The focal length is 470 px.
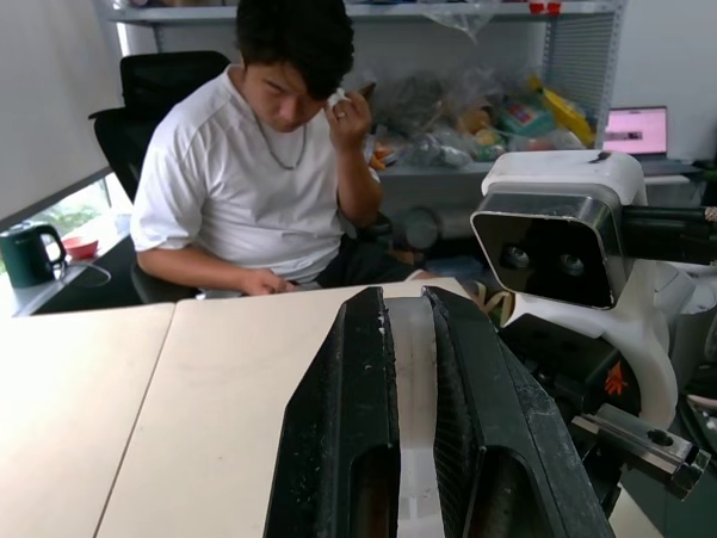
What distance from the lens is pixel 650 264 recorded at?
15.2cm

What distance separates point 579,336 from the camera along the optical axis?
0.508ft

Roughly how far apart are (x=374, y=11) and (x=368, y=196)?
0.572 metres

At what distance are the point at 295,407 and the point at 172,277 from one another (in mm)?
919

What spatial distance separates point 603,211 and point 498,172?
37 millimetres

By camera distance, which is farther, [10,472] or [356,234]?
[356,234]

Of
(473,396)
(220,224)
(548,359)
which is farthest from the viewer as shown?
(220,224)

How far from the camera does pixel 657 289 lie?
6.78 inches

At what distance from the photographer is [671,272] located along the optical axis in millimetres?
176

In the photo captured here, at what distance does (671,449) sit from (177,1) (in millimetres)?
1550

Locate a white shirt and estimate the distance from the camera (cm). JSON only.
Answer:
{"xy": [254, 183], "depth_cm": 92.4}

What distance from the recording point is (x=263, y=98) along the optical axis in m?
0.853

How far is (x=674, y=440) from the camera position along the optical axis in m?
0.129

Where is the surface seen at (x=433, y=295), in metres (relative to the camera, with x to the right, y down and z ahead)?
(0.015, 0.005, 0.091)

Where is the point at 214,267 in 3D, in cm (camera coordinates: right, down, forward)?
(-27.9, -0.2, 90.8)

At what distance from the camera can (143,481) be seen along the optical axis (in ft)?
1.191

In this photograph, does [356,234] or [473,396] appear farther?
[356,234]

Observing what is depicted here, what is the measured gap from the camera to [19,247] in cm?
131.4
